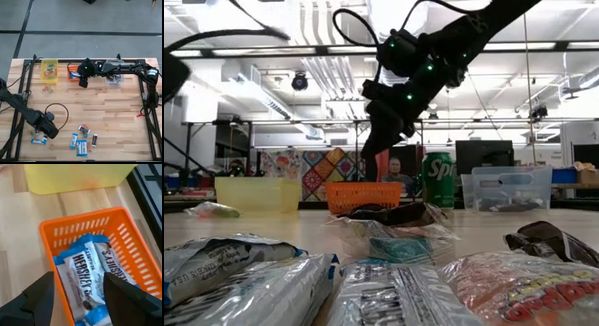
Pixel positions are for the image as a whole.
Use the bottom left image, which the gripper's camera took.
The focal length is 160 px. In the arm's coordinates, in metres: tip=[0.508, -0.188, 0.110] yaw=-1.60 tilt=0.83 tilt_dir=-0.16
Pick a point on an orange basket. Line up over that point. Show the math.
Orange basket: at (136, 254)
Where the gripper would land: (67, 302)
Gap right in the picture ≈ 0.083 m
Gap up in the picture ≈ 0.055 m
Picture right, in the arm's axes = (cos(yaw), sin(yaw)) = (cos(-1.60), sin(-1.60)) = (-0.029, -1.000)
Picture up, in the arm's axes = (-sin(yaw), cos(yaw)) = (1.000, -0.029)
Move = gap right · picture right + gap up · picture up = 0.083 · (-0.029, -1.000) + 0.055 · (1.000, -0.029) = (0.053, -0.085) m
Goal = tip + move = (0.508, -0.188) + (0.053, -0.085) = (0.561, -0.273) m
Distance to move = √(0.053² + (-0.085)²) = 0.100 m
Lined up before the move (within 0.02 m)? 0.100 ≥ 0.02, so no
